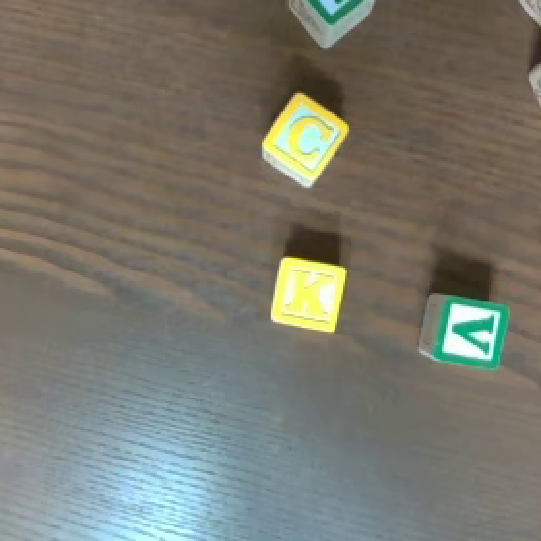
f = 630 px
Prompt: How wide does the hand have to open to take the yellow-faced cube seen at column 307, row 134? Give it in cm. Leave out the unit.
Response: 3.0

Prompt: How much distance separates the camera from the yellow-faced cube seen at column 307, row 134? Give it in cm. Leave out the unit.
Response: 28.3

